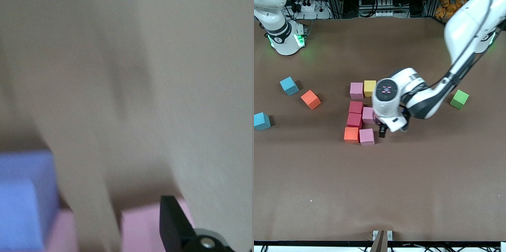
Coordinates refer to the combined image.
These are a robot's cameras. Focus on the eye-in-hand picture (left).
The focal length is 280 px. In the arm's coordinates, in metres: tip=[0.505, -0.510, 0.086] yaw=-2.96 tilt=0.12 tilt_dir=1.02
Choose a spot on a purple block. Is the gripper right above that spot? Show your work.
Purple block: at (10, 205)
Where the gripper would land: (92, 153)
Error right in the image ≈ -0.057 m
Error up in the image ≈ -0.021 m
Image right, in the arm's axes = (cos(yaw), sin(yaw)) = (cos(-2.96), sin(-2.96)) = (-0.984, -0.181)
Image up, in the arm's axes = (-sin(yaw), cos(yaw)) = (0.181, -0.984)
Move = error right * image right + error up * image up = -0.057 * (-0.984, -0.181) + (-0.021) * (0.181, -0.984) = (0.052, 0.031) m
New position = tip + move = (0.505, -0.510) + (0.052, 0.031) = (0.557, -0.479) m
Length of the move = sqrt(0.052^2 + 0.031^2) = 0.061 m
Lined up (within 0.02 m)? 0.061 >= 0.02, so no
